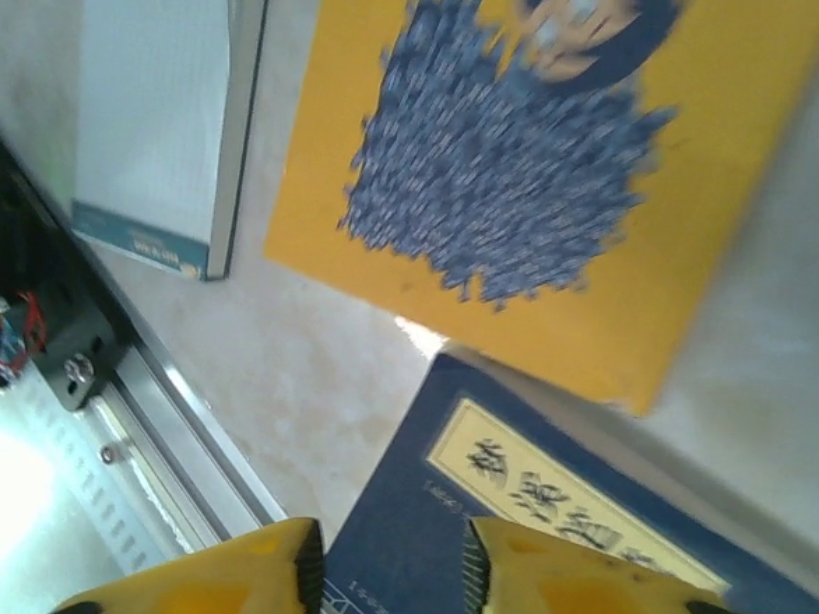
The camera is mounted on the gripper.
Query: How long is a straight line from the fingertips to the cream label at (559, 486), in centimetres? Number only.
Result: 9.6
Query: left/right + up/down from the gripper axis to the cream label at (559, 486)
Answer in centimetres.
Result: right by 5.3, down by 4.5
